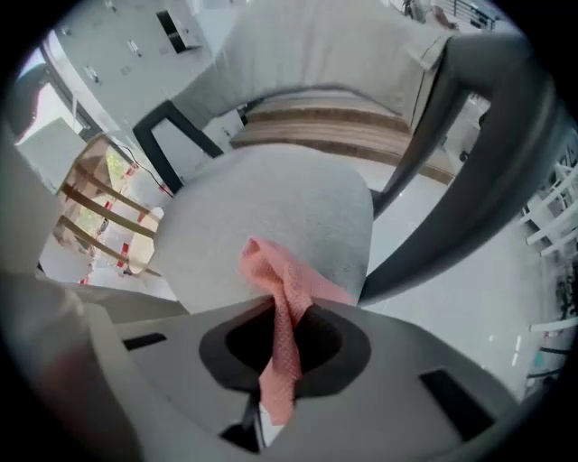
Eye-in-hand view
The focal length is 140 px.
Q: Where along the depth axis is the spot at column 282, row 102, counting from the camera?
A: About 1.066 m.
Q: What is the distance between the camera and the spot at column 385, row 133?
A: About 0.726 m.
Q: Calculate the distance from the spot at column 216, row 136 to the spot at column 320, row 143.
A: About 0.892 m.
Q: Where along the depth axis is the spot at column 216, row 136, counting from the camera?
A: About 0.977 m.
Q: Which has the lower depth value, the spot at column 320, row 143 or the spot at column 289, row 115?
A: The spot at column 320, row 143.
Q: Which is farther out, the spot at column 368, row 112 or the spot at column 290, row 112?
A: The spot at column 290, row 112.
